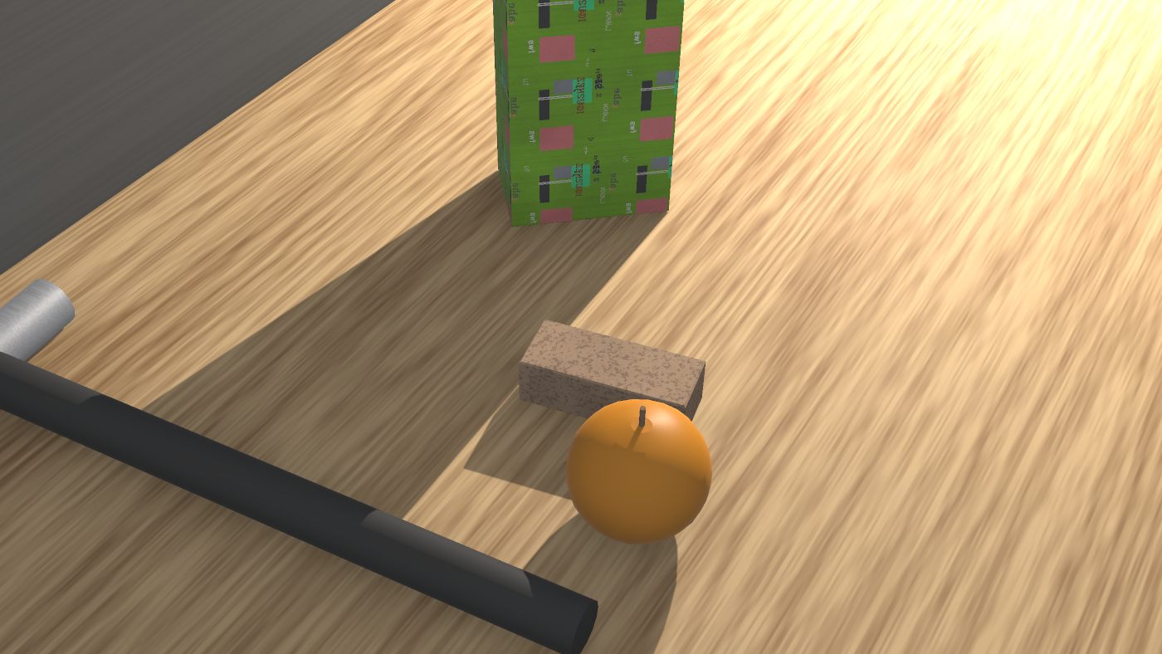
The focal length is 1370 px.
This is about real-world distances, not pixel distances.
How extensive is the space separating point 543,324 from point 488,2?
1.181 feet

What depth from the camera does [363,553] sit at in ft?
1.87

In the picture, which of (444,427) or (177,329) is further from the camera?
(177,329)

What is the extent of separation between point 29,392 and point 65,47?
0.19 metres

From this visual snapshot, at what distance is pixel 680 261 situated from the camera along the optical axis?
0.74 m

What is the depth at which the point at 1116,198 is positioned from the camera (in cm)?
78.9

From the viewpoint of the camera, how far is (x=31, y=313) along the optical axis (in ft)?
2.19

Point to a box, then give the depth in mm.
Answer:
(604, 373), 640 mm

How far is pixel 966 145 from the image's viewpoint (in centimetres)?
82.6

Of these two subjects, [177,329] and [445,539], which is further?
[177,329]

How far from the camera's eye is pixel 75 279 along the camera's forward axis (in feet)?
2.37

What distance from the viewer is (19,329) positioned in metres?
0.66

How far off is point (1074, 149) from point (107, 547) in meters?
0.59

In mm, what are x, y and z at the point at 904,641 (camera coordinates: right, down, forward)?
(133, 130, 564)

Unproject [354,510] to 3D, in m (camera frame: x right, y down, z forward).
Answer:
(-0.096, 0.078, 0.578)

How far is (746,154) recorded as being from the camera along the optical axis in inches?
32.11

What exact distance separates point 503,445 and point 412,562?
0.310 ft
